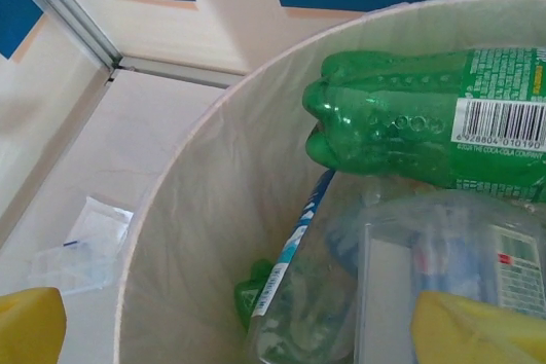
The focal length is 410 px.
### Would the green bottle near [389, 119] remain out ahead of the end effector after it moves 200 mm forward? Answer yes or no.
No.

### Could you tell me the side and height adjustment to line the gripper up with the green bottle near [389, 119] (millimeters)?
right 64 and up 13

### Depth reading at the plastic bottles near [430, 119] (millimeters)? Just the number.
160

